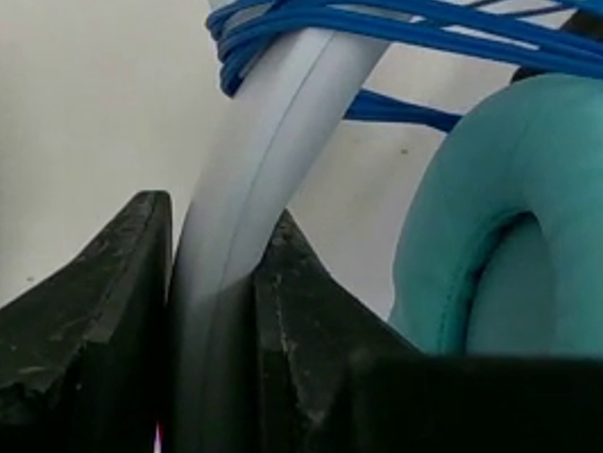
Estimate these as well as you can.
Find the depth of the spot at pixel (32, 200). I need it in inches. Around 13.7 in.
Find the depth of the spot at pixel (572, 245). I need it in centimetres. Around 10.9 cm.
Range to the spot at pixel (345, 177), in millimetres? Around 390 mm.
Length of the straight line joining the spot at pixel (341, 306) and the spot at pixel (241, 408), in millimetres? Around 24 mm.
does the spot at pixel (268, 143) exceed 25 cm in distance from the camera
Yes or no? No.
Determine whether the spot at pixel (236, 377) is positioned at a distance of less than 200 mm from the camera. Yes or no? Yes.
